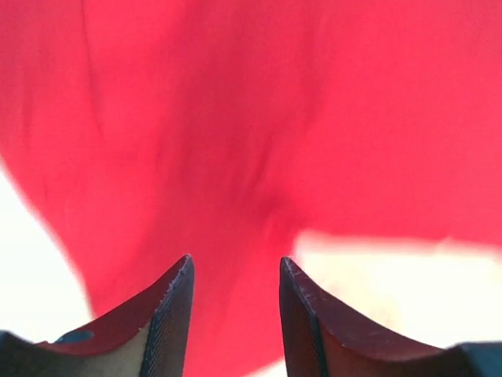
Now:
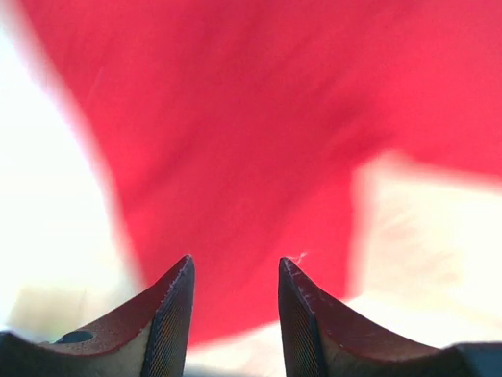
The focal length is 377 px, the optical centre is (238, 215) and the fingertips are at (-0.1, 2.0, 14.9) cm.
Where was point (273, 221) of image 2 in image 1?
[223, 297]
